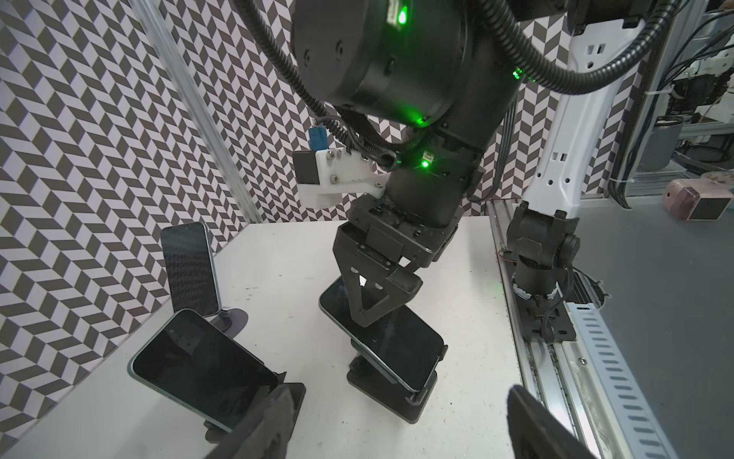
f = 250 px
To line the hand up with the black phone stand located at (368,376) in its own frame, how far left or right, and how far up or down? 3.2 cm to the left, then 22.1 cm down.
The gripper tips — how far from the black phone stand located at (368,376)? 29.0 cm.
